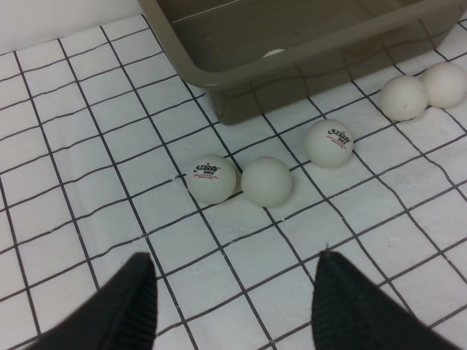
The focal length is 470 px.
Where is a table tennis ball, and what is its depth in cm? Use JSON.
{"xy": [265, 177], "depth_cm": 35.7}
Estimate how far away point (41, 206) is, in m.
0.394
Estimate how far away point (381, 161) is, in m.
0.401
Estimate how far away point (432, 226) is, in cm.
36.3
